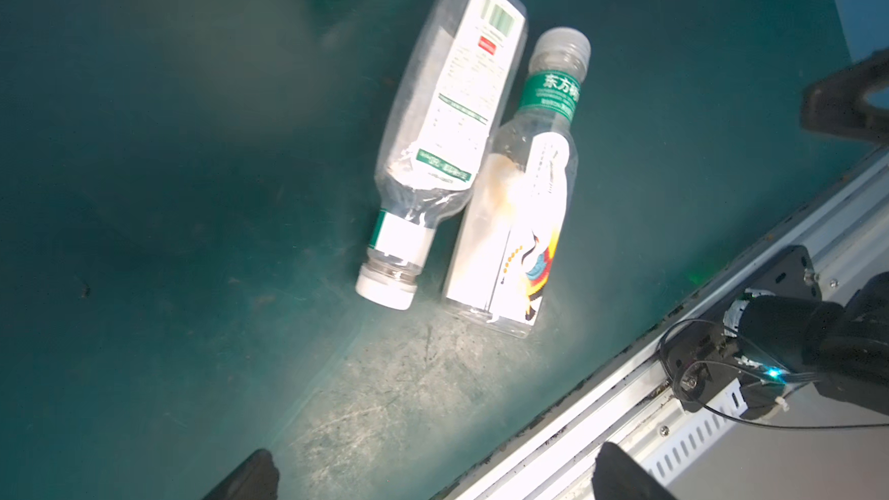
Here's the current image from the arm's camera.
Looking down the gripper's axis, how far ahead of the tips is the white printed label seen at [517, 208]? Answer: 0.148 m
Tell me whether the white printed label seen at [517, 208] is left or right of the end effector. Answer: right
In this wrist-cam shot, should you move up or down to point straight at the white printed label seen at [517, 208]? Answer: up
